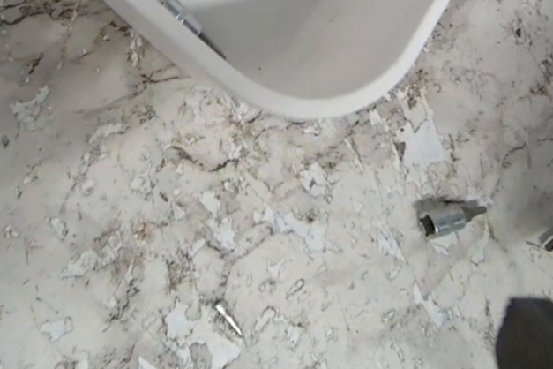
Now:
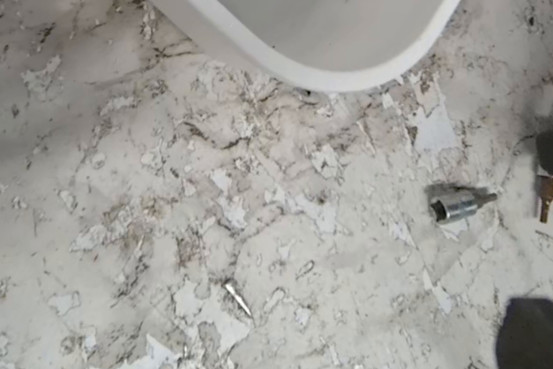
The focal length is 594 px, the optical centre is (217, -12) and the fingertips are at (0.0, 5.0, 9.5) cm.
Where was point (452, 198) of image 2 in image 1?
[441, 213]
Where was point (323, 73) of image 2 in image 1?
[303, 102]
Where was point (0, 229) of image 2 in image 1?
out of view
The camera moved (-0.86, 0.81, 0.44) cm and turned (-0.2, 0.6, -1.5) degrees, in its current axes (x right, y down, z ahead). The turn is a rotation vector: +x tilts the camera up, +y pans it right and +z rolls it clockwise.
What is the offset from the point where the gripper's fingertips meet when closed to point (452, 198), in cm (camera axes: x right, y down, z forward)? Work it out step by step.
In image 1: (441, 213)
Lens distortion: small
With the camera's turn undone = (441, 213) rotated by (0.2, -0.6, 1.5) degrees = (428, 215)
Disparity in x = 428 − 452 = -24 px
Pixels from centre = 428 − 217 = 211 px
Depth = (focal length × move right − pixels from centre × move ahead) ÷ disparity = (594 × (-0.86) − 211 × 0.44) ÷ (-24) = (-510.84 − 92.84) ÷ (-24) = -603.68 ÷ (-24) = 25.2 cm
Right of the camera ≈ 10.0 cm
Down from the camera ≈ 8.3 cm
From the fingertips = (right, down, depth) − fingertips = (10.0, 8.3, 25.2) − (0.0, 5.0, 9.5) = (10.0, 3.3, 15.7) cm
Is that point where the fingertips would close? no
